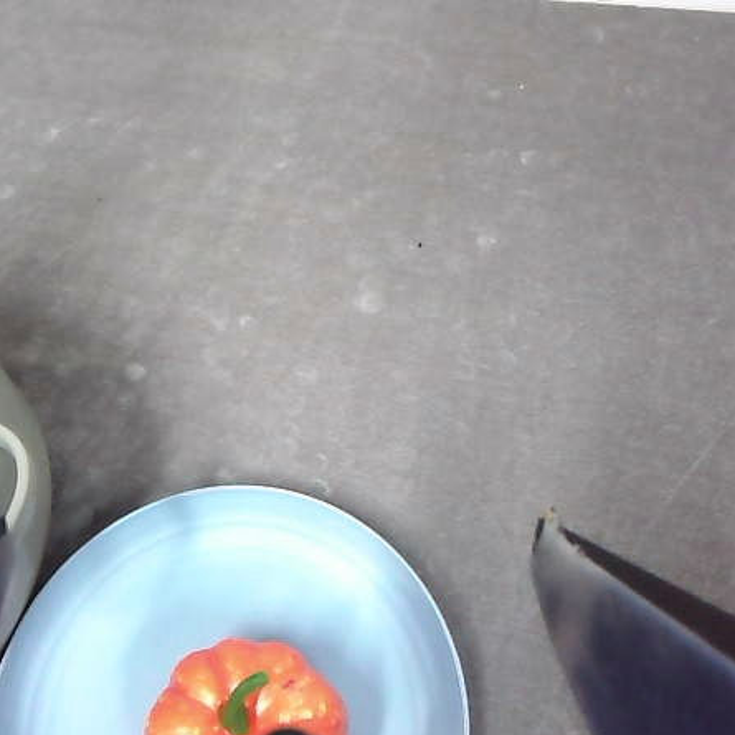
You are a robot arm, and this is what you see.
1. With 12 cm more along my pointing direction, would I still be short of the blue plate near [199, 569]?
yes
2. Gripper frame: the blue plate near [199, 569]'s up/down offset from the tool axis in centimetres?
down 14.0 cm
3. Is the blue plate near [199, 569] left or right of the robot hand?
left
